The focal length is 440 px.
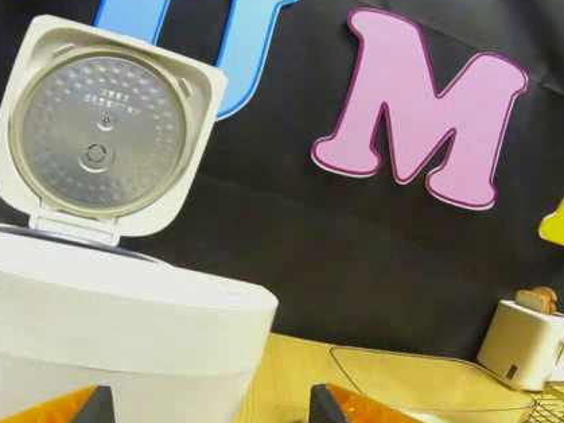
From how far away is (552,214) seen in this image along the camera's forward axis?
75.4 centimetres

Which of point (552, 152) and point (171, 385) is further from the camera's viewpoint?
point (552, 152)

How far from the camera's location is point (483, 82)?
2.217 feet

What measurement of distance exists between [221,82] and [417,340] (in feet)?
2.202

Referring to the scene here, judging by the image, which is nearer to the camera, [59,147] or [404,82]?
[59,147]

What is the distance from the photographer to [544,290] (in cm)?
78.1

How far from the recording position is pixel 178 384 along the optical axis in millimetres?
226

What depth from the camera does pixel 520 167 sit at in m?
0.725

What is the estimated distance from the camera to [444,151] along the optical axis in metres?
0.709

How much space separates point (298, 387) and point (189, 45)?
2.002ft

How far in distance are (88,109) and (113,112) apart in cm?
3.1

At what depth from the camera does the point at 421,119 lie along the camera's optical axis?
685 millimetres

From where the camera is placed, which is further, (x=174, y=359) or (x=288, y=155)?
(x=288, y=155)

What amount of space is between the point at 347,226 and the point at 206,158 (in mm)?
274

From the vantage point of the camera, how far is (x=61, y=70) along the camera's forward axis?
1.350 feet

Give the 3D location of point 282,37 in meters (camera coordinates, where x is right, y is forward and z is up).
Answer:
(0.008, 0.643, 0.317)

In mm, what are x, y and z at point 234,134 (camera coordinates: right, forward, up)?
(-73, 672, 140)

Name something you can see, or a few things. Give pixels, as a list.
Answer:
- glass bowl [434, 381]
